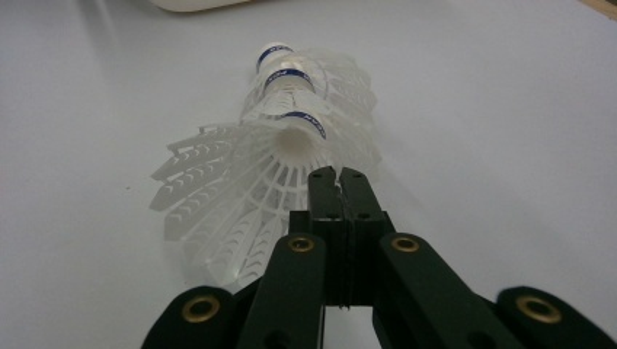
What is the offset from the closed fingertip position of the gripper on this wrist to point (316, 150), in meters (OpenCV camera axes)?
(-0.005, -0.017, 0.021)

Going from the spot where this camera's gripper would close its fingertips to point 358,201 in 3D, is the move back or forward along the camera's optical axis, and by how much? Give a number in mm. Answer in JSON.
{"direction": "back", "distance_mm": 26}

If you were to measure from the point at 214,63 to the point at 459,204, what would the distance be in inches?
6.57

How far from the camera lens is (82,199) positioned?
14.2 centimetres

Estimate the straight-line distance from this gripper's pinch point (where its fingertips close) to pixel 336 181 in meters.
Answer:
0.005

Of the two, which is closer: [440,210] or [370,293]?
[370,293]

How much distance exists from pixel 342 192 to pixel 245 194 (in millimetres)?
55

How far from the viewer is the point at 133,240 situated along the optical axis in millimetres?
133

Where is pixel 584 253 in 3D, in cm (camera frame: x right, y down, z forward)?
(12.9, 3.7, 14.6)

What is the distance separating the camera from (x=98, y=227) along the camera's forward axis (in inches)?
5.33

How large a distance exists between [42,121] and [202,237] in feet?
0.40

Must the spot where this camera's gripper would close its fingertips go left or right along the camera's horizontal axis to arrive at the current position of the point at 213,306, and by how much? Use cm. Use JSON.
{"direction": "left", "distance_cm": 2.6}

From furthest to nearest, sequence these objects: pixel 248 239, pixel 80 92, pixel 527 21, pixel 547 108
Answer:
pixel 527 21 → pixel 547 108 → pixel 80 92 → pixel 248 239

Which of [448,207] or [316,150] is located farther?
[448,207]

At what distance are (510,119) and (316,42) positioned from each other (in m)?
0.14

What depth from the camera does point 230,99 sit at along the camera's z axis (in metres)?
0.18

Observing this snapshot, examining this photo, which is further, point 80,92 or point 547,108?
point 547,108

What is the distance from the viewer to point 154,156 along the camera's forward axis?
0.16 metres

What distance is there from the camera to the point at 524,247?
0.14 metres

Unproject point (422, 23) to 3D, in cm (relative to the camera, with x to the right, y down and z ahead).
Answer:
(9.2, -12.0, 25.1)

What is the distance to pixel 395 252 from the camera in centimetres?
6.9

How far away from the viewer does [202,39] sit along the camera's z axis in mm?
216

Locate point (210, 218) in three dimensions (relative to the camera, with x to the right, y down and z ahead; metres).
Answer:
(-0.039, 0.018, 0.128)

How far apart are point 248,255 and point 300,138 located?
2.03 inches

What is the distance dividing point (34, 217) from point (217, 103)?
100 millimetres

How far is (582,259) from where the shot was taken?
0.474 ft

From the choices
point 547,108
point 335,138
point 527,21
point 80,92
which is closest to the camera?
point 335,138
